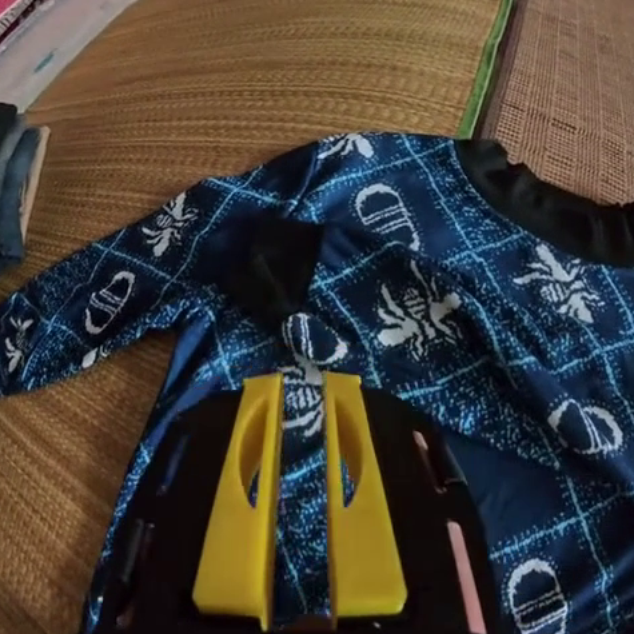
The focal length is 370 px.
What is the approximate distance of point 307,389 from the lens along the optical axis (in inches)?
10.99

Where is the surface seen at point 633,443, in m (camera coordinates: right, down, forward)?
(0.242, 0.085, 0.215)

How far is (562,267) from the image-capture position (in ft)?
0.924

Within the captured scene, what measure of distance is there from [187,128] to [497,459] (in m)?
0.504

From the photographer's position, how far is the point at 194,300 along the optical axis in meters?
0.311

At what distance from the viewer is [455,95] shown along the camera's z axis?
38.1 centimetres

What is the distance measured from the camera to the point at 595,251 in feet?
0.921

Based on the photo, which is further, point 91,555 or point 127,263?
point 127,263

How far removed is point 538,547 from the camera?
211mm

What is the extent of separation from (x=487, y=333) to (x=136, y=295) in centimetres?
31.3

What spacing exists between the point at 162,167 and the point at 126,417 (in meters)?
0.302

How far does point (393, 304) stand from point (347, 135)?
18.5 centimetres

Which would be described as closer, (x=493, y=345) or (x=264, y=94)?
(x=493, y=345)

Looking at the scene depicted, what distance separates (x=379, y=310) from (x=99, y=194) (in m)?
0.406

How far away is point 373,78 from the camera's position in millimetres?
414

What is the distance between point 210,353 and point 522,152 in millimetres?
362

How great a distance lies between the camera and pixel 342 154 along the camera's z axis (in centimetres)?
34.6

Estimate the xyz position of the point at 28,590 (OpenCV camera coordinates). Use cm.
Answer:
(-32.4, 28.6, 26.6)

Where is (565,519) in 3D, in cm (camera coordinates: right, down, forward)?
(18.6, 14.2, 21.4)

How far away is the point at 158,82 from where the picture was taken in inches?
20.85

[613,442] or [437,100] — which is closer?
[613,442]
